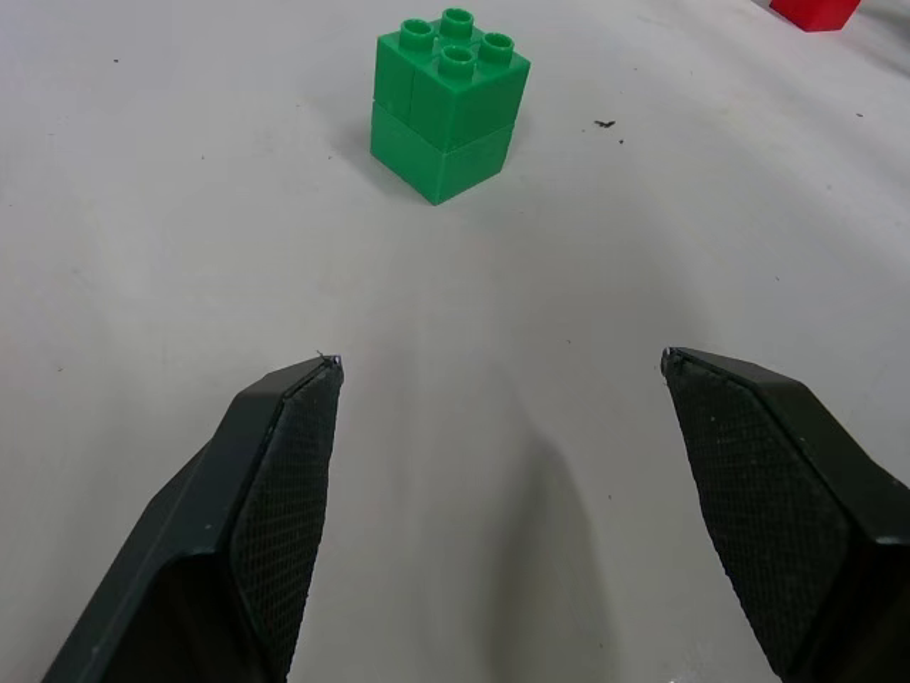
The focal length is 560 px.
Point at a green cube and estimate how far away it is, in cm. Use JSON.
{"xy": [448, 113], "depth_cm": 15.7}
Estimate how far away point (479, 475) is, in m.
0.125
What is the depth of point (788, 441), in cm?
6.7
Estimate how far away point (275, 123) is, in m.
0.197
